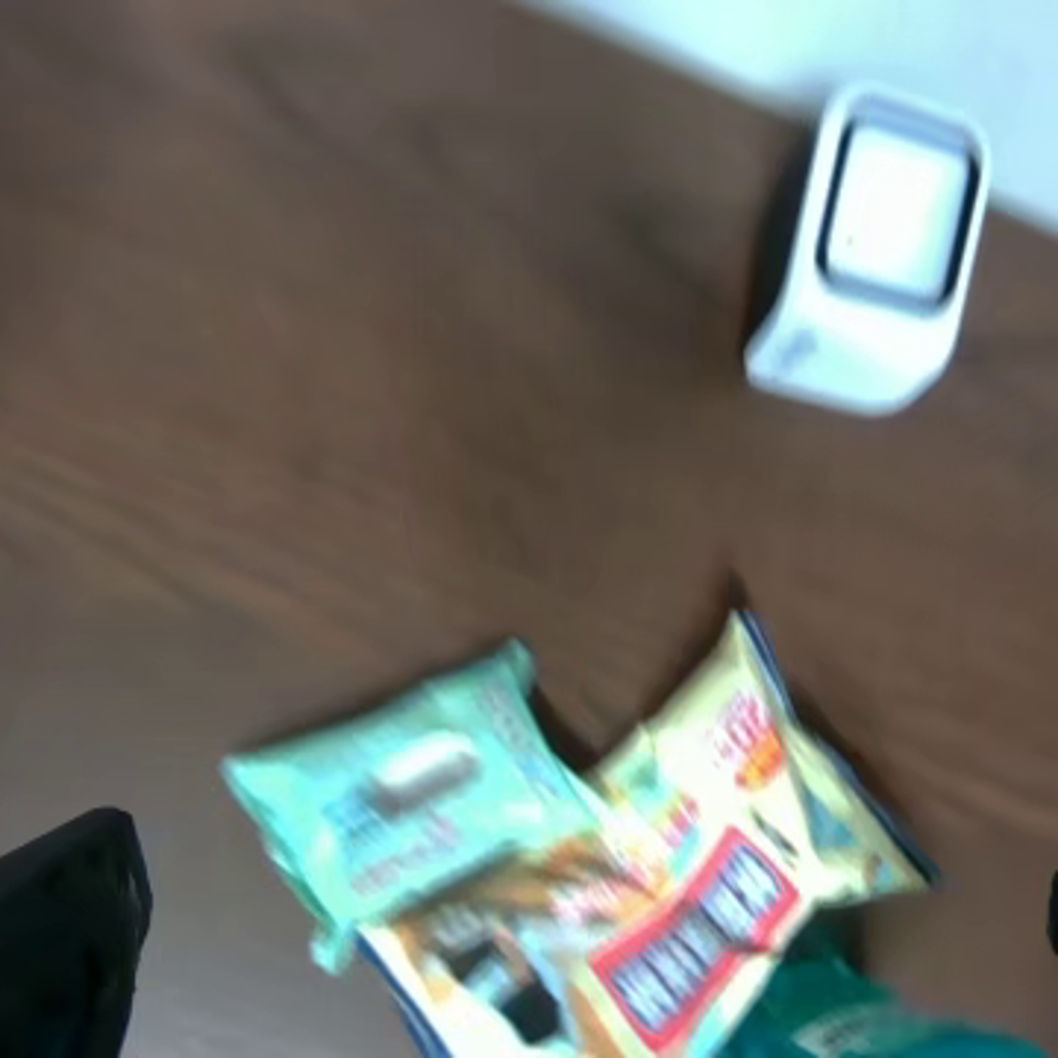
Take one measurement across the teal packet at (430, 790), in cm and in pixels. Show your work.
Physical size ~ 10.7 cm
Opposite edges: (276, 868), (539, 736)
Size in pixels = sqrt((539 - 276)**2 + (868 - 736)**2) = 294 px
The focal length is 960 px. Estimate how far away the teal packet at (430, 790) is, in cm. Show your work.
Depth = focal length * physical size / size in pixels = 960 * 10.7 / 294 = 34.9 cm
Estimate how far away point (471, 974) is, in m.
0.335
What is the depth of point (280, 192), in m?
0.431
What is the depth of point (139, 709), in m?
0.368
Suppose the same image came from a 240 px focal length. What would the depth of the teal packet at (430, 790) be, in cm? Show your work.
Depth = focal length * physical size / size in pixels = 240 * 10.7 / 294 = 8.7 cm
